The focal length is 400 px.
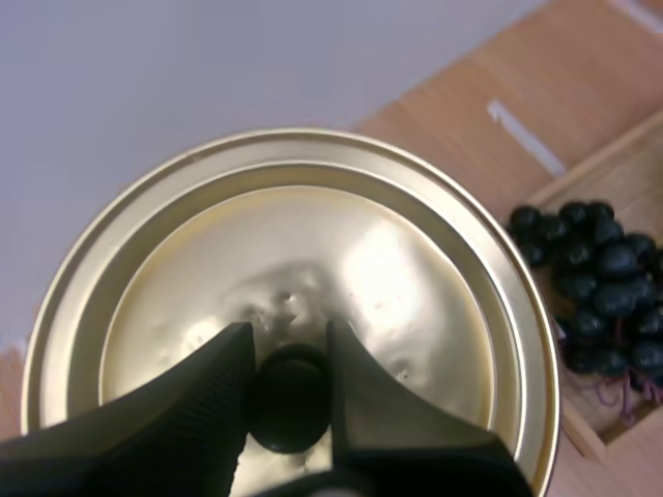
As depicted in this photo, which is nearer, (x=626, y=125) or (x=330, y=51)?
(x=626, y=125)

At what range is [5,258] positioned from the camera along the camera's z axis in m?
0.369

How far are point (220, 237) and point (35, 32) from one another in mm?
507

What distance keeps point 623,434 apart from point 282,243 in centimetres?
24.9

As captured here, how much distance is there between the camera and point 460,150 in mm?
349

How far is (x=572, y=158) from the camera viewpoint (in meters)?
0.332

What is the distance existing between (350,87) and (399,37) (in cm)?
7.2

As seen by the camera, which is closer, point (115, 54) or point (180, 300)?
point (180, 300)

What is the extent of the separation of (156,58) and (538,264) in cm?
42.5

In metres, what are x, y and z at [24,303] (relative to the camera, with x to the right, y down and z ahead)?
(-0.277, 0.050, 0.351)

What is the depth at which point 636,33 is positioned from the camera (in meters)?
0.362

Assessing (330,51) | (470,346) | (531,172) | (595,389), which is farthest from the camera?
(330,51)

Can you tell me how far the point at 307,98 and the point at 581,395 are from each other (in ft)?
1.091

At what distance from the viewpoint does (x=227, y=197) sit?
0.152 meters

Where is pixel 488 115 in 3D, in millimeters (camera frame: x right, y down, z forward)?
(133, -117, 356)

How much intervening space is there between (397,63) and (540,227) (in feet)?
0.696

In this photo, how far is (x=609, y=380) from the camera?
259 mm

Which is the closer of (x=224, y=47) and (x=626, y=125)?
(x=626, y=125)

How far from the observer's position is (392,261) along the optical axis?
0.150m

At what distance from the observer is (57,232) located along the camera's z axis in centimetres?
37.4

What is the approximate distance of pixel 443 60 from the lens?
37.7 centimetres

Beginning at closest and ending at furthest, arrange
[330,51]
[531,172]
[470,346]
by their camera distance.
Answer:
[470,346]
[531,172]
[330,51]

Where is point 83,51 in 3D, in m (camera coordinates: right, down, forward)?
(-0.287, -0.221, 0.448)
